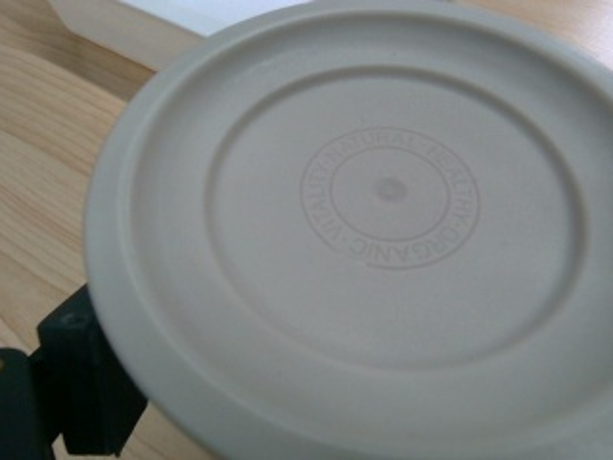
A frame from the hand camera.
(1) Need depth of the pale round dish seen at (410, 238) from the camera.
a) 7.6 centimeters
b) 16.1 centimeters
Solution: a
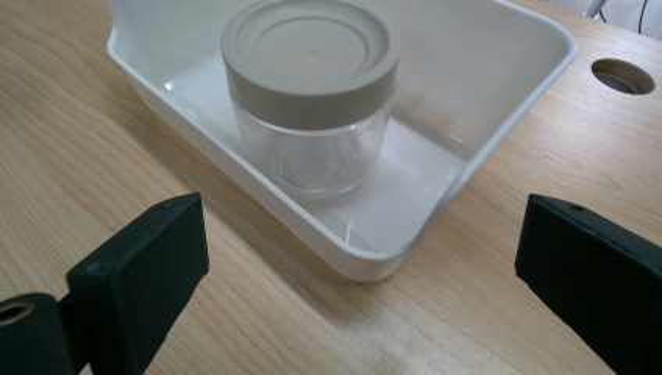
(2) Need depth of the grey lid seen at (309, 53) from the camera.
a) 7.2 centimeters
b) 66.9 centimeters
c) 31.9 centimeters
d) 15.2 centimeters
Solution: d
